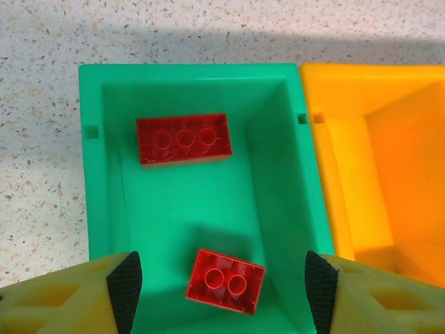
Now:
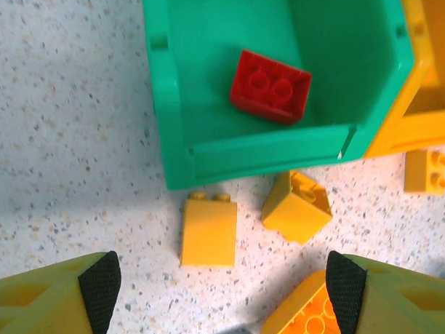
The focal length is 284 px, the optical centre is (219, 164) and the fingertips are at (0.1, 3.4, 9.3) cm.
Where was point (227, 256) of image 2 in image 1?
out of view
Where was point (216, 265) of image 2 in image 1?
out of view
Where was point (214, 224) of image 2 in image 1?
out of view
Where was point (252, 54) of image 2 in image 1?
[209, 253]
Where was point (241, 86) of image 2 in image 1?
[197, 284]
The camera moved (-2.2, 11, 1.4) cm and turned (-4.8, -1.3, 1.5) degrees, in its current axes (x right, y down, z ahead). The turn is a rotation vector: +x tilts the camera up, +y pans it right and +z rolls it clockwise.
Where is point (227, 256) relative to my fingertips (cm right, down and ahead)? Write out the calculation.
Match in image 1: out of view, so can't triangulate
Estimated depth ≈ 16.6 cm
Right of the camera = (x - centre x) · depth / focal length = (227 - 219) · 16.6 / 284 = 0.5 cm
Down from the camera = (y - centre y) · depth / focal length = (256 - 164) · 16.6 / 284 = 5.4 cm
Offset = (right, down, depth) - fingertips = (0.5, 5.4, 16.6) - (0.1, 3.4, 9.3) = (0.4, 2.0, 7.3) cm
Is that point where the fingertips would close? no
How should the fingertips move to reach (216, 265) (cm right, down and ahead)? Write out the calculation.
Match in image 1: out of view, so can't triangulate
Estimated depth ≈ 16.5 cm
Right of the camera = (x - centre x) · depth / focal length = (216 - 219) · 16.5 / 284 = -0.2 cm
Down from the camera = (y - centre y) · depth / focal length = (265 - 164) · 16.5 / 284 = 5.9 cm
Offset = (right, down, depth) - fingertips = (-0.2, 5.9, 16.5) - (0.1, 3.4, 9.3) = (-0.3, 2.5, 7.2) cm
Is that point where the fingertips would close? no
